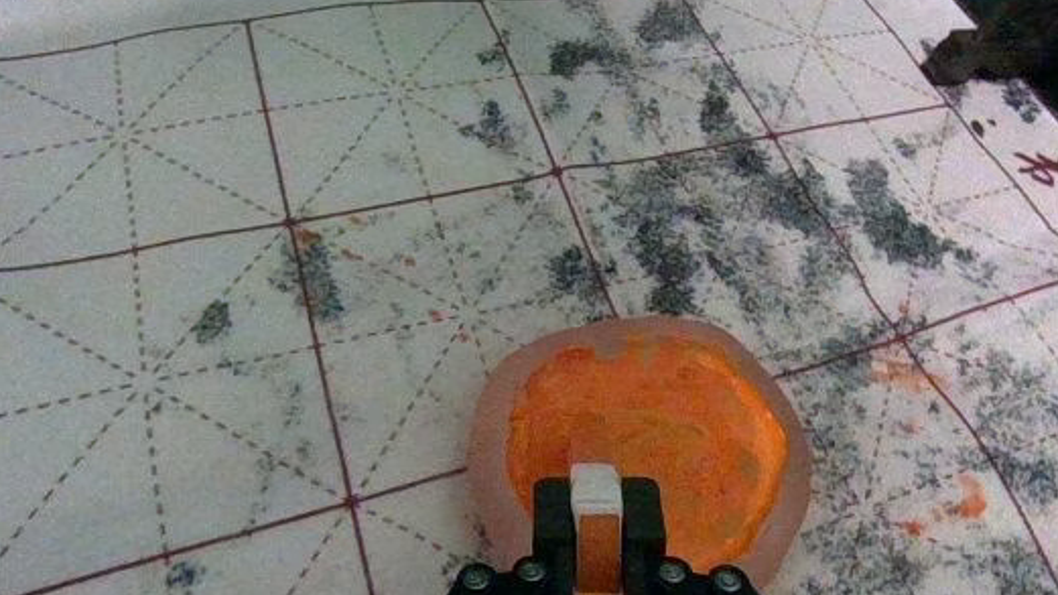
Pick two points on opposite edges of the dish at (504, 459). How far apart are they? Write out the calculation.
Real span ≈ 10.0 cm
Edges: (474, 431), (808, 460)
Span in pixels = √((808 - 474)² + (460 - 431)²) = 335 px
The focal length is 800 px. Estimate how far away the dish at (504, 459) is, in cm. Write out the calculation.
Distance = focal length · real span / span in pixels = 800 · 10.0 / 335 = 23.9 cm
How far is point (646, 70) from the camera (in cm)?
34.6
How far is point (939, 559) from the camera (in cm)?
24.0
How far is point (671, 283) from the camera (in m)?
0.286
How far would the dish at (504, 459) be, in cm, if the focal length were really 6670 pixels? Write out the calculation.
Distance = focal length · real span / span in pixels = 6670 · 10.0 / 335 = 199.1 cm
